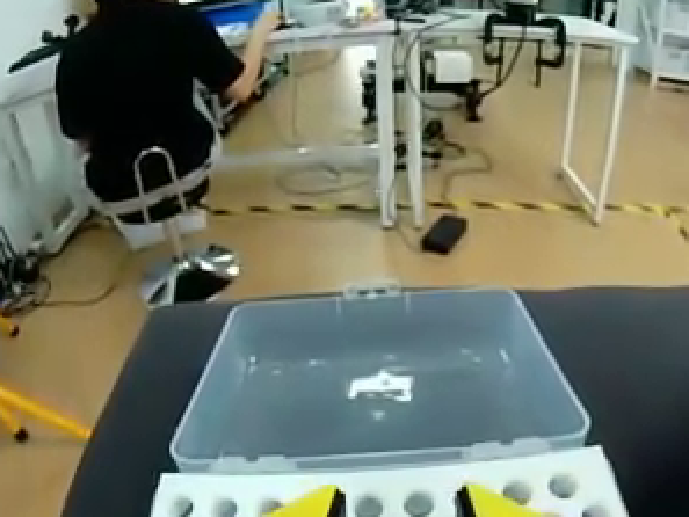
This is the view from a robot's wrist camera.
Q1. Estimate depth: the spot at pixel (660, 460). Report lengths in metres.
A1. 0.17

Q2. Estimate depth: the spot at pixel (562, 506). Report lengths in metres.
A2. 0.11

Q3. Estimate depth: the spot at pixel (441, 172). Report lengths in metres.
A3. 2.17

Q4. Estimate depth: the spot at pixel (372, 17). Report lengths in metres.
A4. 1.50

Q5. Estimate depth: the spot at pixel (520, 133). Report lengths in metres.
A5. 2.53

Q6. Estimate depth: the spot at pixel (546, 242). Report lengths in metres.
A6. 1.66

